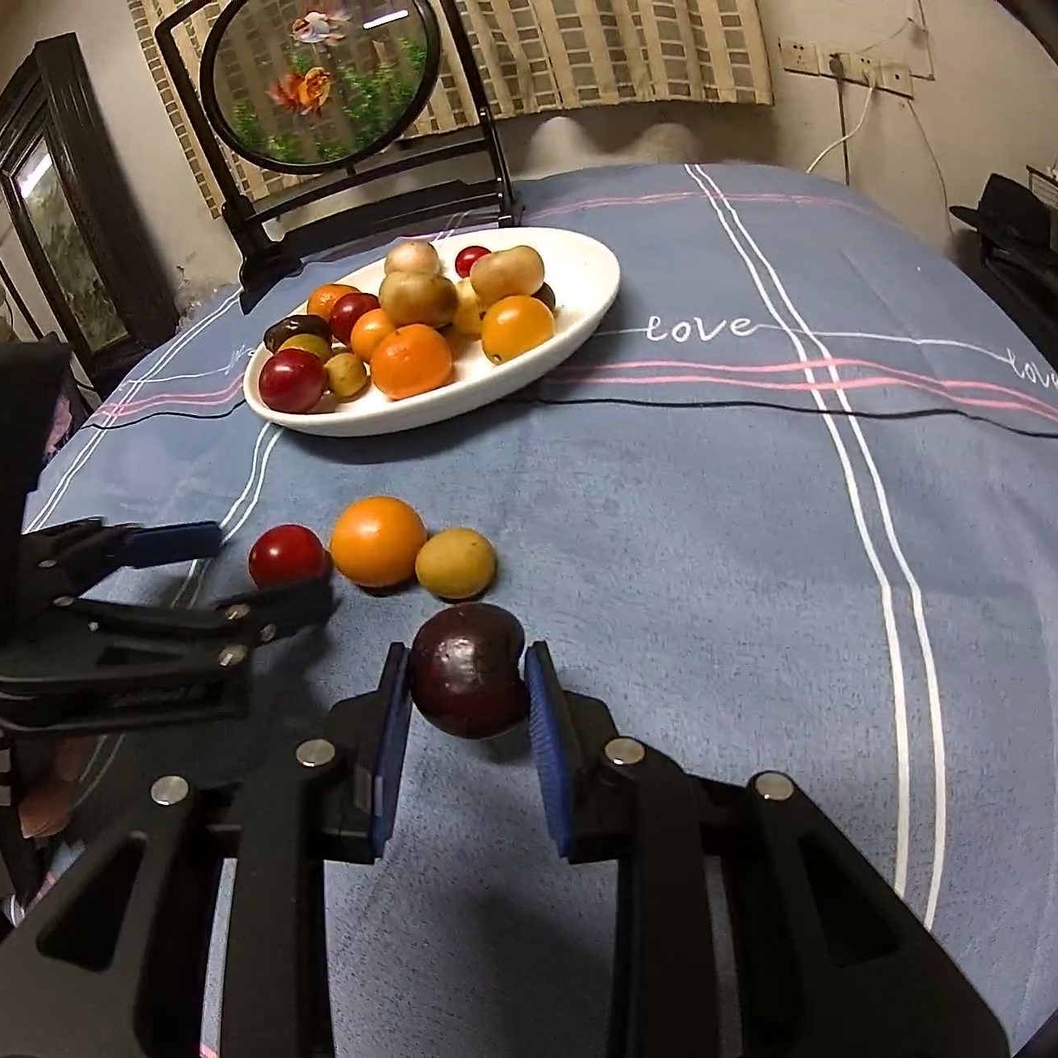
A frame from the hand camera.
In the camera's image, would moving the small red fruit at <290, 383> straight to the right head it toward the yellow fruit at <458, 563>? Yes
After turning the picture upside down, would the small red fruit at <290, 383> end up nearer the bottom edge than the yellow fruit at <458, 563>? Yes
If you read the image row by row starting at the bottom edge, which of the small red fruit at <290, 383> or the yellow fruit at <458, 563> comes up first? The yellow fruit
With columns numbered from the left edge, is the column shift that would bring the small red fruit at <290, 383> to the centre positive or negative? Positive
